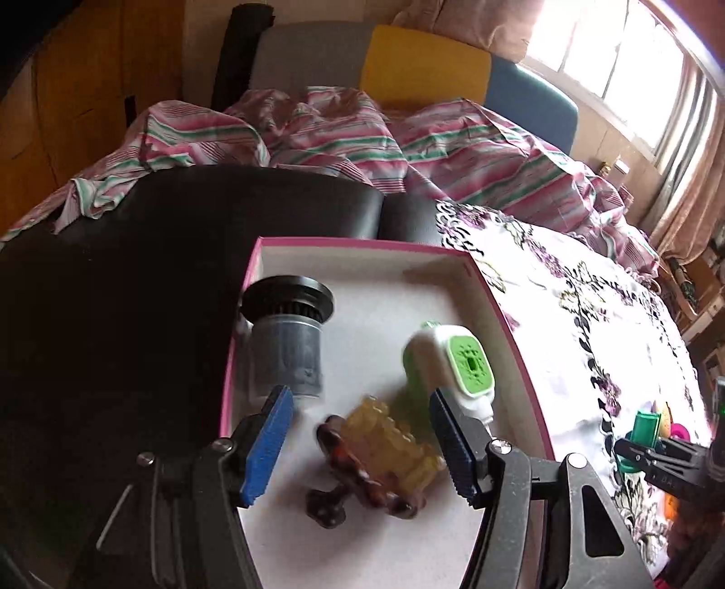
**Question:** how far is point (463, 294) from point (235, 380) in real life
Tell me briefly.
**Answer:** About 19.7 cm, straight-line.

**Question:** point (235, 380) vs point (149, 213), which is further away
Tell me briefly.
**Answer:** Probably point (149, 213).

**Question:** Compute the depth difference, point (553, 148) minus point (187, 252). Tell me briefly.
**Answer:** by 37.2 cm

**Question:** Along the viewing direction, how far away is point (347, 516)? Tell me briefly.
**Answer:** I'd estimate 12.5 cm.

**Question:** Work out how far point (190, 332) is from the camera's viewpoint. Tell me briefly.
**Answer:** Somewhere near 18.7 cm.

**Question:** How distant is point (553, 148) from point (347, 516)? Tell me briefly.
**Answer:** Around 102.5 cm.

**Question:** How far is point (463, 294) from where the picture was taken? Tell me briefly.
**Answer:** I'd estimate 23.8 cm.

